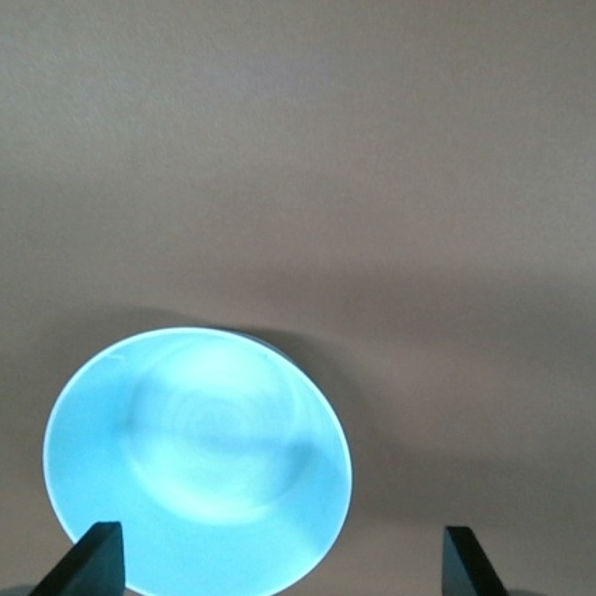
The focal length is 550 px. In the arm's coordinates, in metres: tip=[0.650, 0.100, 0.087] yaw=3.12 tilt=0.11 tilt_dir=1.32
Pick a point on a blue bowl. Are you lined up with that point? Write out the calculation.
Blue bowl: pixel (196, 465)
Going straight down, the gripper lands at: (302, 434)
Error right in the image ≈ -0.050 m
Error up in the image ≈ -0.018 m
Image right, in the arm's axes = (cos(yaw), sin(yaw)) = (cos(3.12), sin(3.12)) = (-1.000, 0.022)
Image up, in the arm's axes = (-sin(yaw), cos(yaw)) = (-0.022, -1.000)
Move = error right · image right + error up · image up = -0.050 · (-1.000, 0.022) + (-0.018) · (-0.022, -1.000) = (0.050, 0.017) m
New position = tip + move = (0.650, 0.100) + (0.050, 0.017) = (0.700, 0.117) m
Distance to move = √(0.050² + 0.017²) = 0.053 m
Lined up (within 0.02 m)? 0.053 ≥ 0.02, so no
